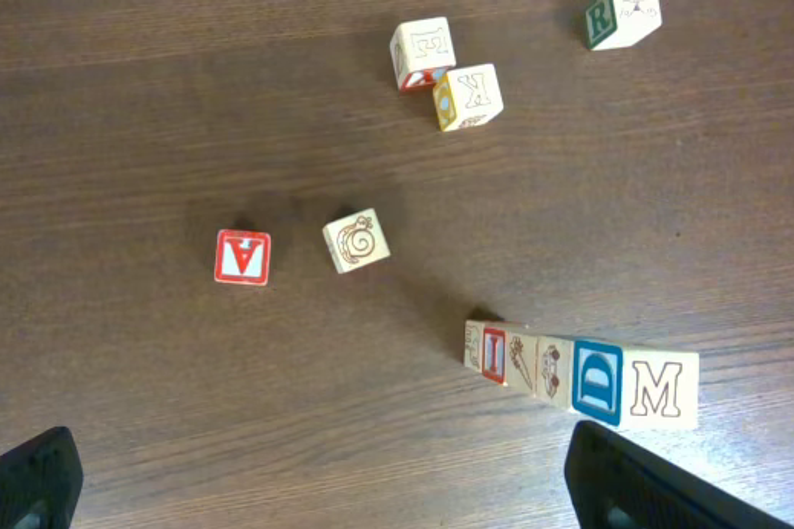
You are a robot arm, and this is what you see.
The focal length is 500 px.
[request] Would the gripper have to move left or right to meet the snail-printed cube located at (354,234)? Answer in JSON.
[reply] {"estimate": "right"}
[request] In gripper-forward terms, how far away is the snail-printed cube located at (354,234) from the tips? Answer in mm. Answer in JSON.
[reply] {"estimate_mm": 204}
